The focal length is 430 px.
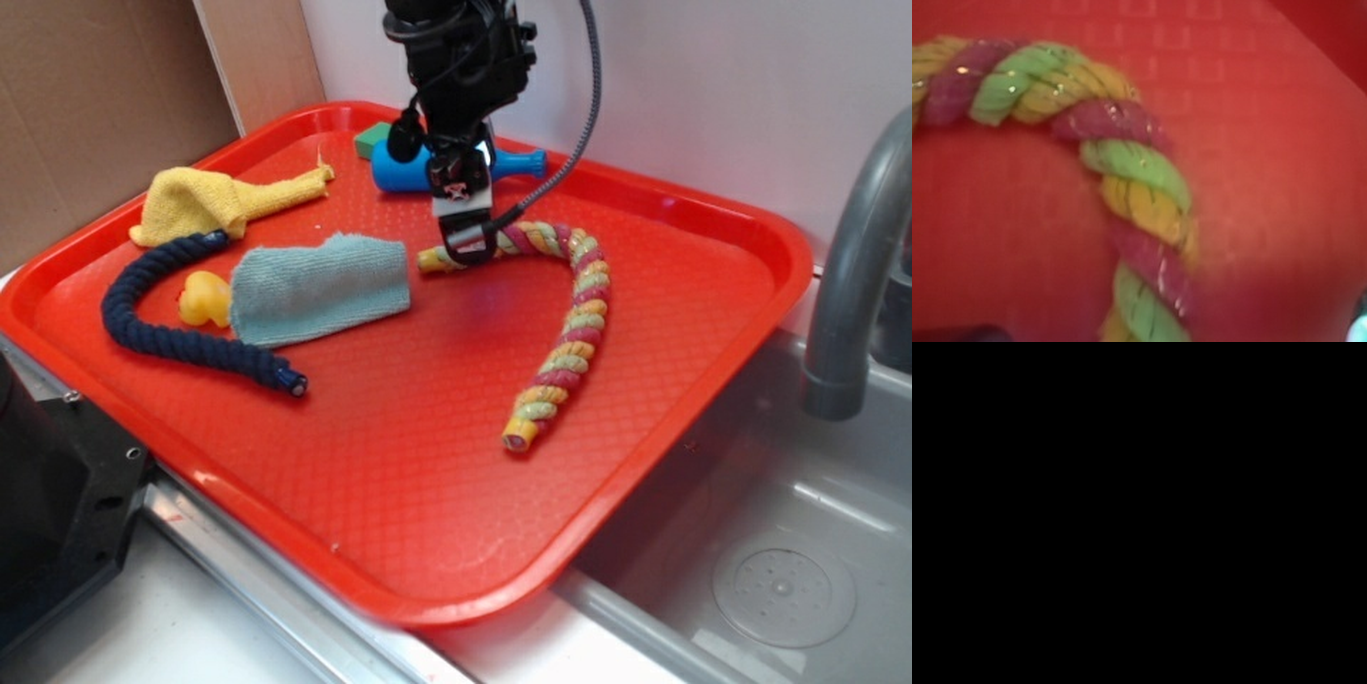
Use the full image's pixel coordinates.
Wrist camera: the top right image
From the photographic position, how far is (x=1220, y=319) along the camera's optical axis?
92 millimetres

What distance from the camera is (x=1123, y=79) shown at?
94mm

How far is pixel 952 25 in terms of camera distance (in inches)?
4.06

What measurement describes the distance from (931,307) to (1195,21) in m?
0.086

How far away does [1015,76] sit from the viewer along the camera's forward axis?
0.091 metres

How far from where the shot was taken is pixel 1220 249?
0.310 ft

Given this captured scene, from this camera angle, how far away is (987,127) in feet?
0.323

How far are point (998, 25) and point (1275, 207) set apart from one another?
76 millimetres

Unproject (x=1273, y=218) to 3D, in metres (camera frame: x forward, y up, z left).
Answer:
(0.096, -0.011, -0.030)

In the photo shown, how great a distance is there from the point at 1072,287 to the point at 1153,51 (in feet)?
0.184

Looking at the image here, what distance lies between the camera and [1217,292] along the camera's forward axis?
0.305 ft

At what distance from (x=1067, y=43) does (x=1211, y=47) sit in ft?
0.110

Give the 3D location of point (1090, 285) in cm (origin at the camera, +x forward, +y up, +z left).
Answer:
(9.3, -2.4, 1.1)

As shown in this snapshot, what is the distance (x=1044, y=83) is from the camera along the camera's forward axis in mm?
92

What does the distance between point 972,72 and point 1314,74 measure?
0.251ft

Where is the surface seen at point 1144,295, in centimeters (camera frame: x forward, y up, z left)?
(8.3, -2.4, -0.1)

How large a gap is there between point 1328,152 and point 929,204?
0.090 metres

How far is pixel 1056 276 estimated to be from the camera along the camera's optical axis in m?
0.093
